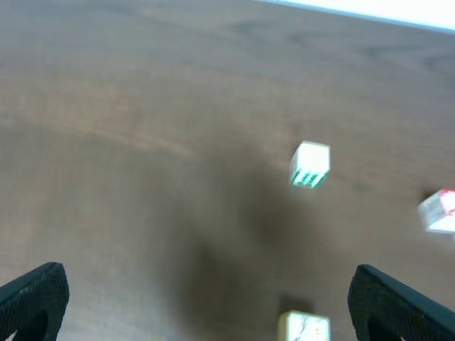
- Distance the end effector must still advance to draw even with the cube located at 310,164 (centimetres)? Leave out the unit.
= 21.0
- Left or right of the gripper: the cube located at 310,164?
= right
